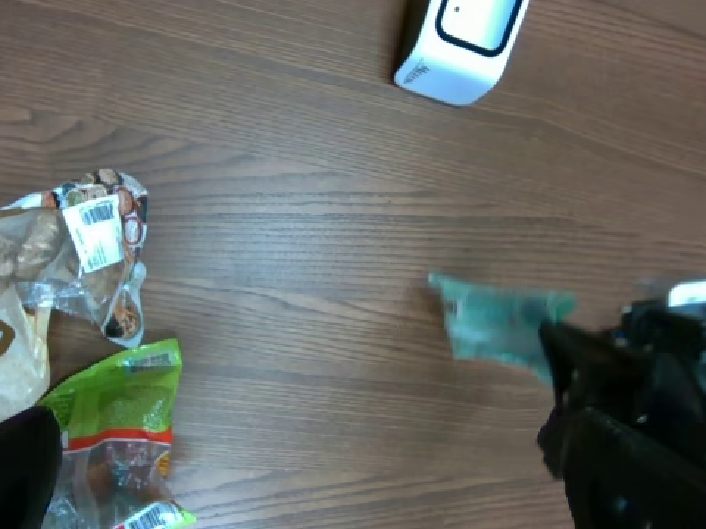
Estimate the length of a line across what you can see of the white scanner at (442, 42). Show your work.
Actual size ≈ 9.6 cm
Edges: (404, 35), (508, 56)
Size in pixels = √((508 − 404)² + (56 − 35)²) = 106 px
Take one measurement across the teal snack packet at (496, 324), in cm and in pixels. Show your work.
Actual size ≈ 6.6 cm
Edges: (491, 361), (502, 288)
Size in pixels = √((502 − 491)² + (361 − 288)²) = 74 px
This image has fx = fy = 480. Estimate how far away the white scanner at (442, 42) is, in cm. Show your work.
Depth = focal length × actual size / size in pixels = 480 × 9.6 / 106 = 43.5 cm
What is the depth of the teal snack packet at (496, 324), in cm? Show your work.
Depth = focal length × actual size / size in pixels = 480 × 6.6 / 74 = 42.8 cm
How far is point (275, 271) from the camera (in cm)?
43.8
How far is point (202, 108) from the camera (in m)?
0.42
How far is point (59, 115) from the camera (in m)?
0.39
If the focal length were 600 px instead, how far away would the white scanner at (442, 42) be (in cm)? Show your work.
Depth = focal length × actual size / size in pixels = 600 × 9.6 / 106 = 54.3 cm
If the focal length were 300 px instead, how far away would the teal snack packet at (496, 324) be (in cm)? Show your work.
Depth = focal length × actual size / size in pixels = 300 × 6.6 / 74 = 26.8 cm
